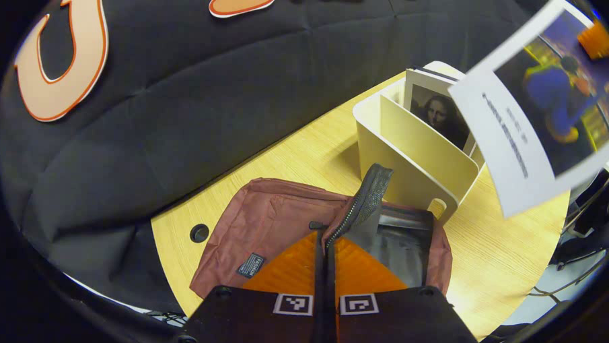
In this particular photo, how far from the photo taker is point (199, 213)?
0.479 meters

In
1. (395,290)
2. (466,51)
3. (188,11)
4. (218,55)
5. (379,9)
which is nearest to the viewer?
(395,290)

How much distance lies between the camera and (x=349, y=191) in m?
0.458

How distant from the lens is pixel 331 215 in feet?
1.131

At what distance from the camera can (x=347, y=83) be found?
1.784 feet

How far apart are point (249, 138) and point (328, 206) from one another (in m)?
0.270

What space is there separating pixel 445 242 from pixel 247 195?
35.1cm

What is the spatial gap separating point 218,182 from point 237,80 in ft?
0.977

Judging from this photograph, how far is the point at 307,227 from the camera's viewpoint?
33.6 cm

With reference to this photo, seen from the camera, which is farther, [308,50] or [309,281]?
[308,50]

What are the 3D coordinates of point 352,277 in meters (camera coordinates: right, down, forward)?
(0.022, 0.059, 0.091)

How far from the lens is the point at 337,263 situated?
104mm

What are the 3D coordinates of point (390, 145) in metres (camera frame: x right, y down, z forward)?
(0.130, -0.042, 0.303)

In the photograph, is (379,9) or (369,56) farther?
(369,56)

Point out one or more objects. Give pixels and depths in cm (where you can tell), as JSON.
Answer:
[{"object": "maroon schoolbag", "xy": [281, 223], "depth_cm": 34.0}, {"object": "cream bookshelf", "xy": [412, 149], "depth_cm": 37.6}, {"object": "wooden table", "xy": [493, 253]}]

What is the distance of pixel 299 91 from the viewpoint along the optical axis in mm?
476

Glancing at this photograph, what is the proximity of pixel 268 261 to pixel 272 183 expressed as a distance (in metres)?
0.146

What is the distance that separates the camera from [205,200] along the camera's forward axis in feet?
1.636
